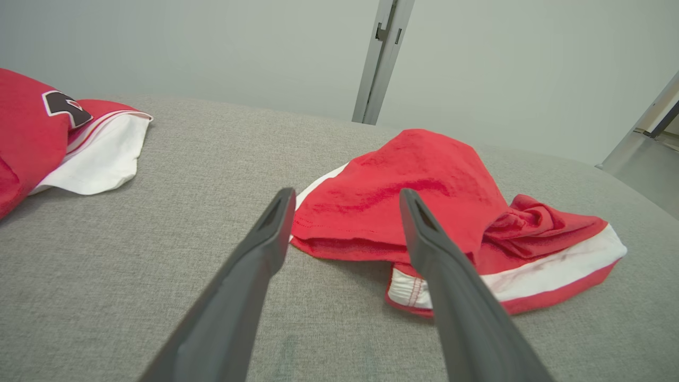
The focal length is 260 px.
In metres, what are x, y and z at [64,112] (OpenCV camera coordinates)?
(-0.255, -0.066, 0.225)

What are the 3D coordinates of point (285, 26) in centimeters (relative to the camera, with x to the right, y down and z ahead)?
(-12.5, -36.0, 58.4)

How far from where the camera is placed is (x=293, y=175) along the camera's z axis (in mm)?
274

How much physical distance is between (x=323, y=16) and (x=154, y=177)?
1.732ft

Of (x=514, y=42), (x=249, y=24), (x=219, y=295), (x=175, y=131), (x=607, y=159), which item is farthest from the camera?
(x=607, y=159)

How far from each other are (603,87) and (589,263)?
2.916 feet

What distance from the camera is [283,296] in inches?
6.91

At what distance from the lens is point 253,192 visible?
24.3cm

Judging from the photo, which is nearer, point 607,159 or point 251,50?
point 251,50

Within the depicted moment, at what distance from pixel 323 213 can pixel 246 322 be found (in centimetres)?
15.4

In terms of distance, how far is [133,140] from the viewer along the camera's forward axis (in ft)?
0.851

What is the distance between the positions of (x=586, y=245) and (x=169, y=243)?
0.382 m

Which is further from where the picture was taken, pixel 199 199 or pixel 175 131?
pixel 175 131

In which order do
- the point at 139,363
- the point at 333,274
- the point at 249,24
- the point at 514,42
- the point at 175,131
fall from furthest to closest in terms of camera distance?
the point at 514,42, the point at 249,24, the point at 175,131, the point at 333,274, the point at 139,363

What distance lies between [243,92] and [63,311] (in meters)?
0.613

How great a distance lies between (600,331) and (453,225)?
0.163 meters

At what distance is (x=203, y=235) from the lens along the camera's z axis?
198mm

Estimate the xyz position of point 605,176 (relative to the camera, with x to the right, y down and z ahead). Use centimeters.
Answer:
(54.7, -1.3, 51.2)

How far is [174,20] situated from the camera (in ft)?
1.794

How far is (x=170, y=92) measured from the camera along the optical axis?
2.096ft

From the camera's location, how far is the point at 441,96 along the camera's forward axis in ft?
2.409

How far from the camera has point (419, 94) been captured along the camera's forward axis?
72.6 cm

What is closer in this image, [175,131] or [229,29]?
[175,131]
